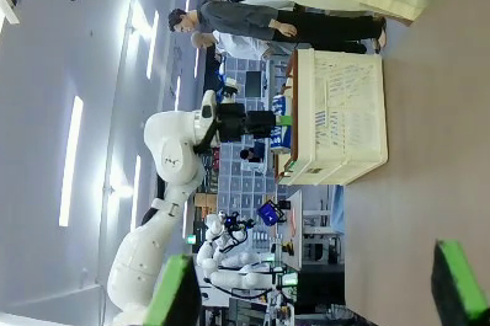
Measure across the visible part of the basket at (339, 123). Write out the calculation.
Actual span ≈ 19.4 cm
Opposite edges: (296, 116), (385, 124)
Span in pixels = √((385 − 296)² + (124 − 116)²) = 89 px
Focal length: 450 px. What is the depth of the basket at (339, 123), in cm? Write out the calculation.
Distance from the camera = focal length × actual span / span in pixels = 450 × 19.4 / 89 = 98.1 cm
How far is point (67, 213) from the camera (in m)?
3.301
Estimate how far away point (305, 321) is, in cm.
325.9
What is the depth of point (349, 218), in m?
1.216
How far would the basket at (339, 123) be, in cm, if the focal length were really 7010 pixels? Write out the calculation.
Distance from the camera = focal length × actual span / span in pixels = 7010 × 19.4 / 89 = 1528.0 cm
